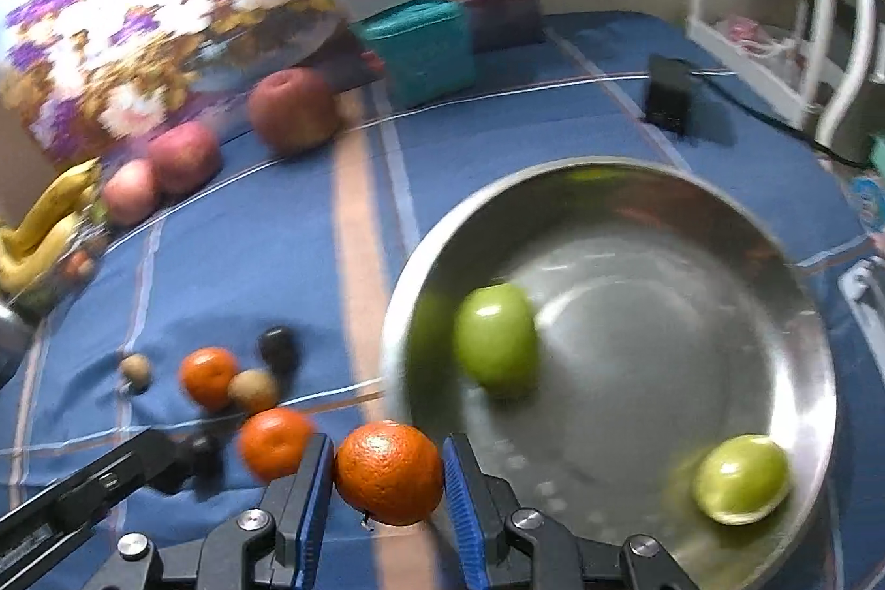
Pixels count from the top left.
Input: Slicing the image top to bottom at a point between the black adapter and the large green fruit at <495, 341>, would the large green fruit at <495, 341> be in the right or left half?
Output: Left
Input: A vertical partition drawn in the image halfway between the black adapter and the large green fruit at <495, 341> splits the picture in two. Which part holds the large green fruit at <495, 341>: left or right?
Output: Left
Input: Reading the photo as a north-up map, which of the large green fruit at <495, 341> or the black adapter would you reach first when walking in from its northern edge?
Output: The black adapter
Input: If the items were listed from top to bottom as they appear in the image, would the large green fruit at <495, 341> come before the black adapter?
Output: No
